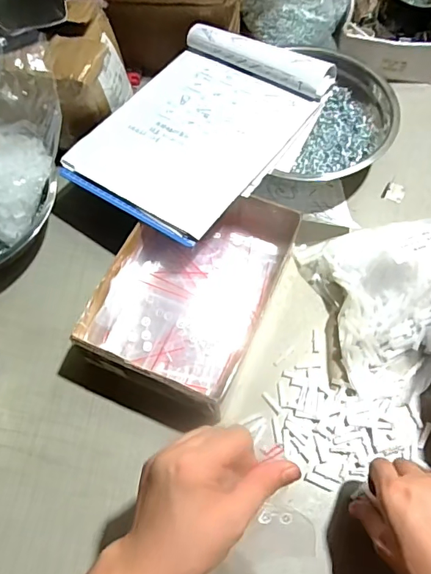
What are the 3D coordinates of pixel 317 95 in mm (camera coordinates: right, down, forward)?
(134, -252, 606)

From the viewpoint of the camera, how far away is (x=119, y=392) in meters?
0.51

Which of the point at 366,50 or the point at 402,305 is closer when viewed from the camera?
the point at 402,305

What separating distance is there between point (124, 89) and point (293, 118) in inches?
9.73

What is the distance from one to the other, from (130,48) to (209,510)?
0.70 meters

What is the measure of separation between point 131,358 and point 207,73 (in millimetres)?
409

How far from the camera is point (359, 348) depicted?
1.709 feet

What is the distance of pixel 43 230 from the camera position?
2.050ft

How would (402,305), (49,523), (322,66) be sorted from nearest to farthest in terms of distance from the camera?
(49,523), (402,305), (322,66)

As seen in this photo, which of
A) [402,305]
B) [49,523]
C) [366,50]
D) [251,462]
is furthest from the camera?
[366,50]

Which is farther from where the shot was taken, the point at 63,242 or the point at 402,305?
the point at 63,242

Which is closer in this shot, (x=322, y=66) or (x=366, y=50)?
(x=322, y=66)

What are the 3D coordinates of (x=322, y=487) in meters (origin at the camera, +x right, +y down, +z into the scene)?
(0.110, 0.205, 0.474)

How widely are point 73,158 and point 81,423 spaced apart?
32.5 centimetres

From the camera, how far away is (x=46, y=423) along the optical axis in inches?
20.16

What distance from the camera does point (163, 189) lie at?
1.831 ft

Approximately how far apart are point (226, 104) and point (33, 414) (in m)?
0.46

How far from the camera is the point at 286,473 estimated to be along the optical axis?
1.101 ft

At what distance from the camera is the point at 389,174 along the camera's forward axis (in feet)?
2.15

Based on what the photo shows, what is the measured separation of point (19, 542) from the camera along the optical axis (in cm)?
45.8

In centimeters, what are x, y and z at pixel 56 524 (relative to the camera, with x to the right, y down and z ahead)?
(-15.9, 23.8, 46.2)

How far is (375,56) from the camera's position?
713 mm

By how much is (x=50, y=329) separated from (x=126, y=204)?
179mm
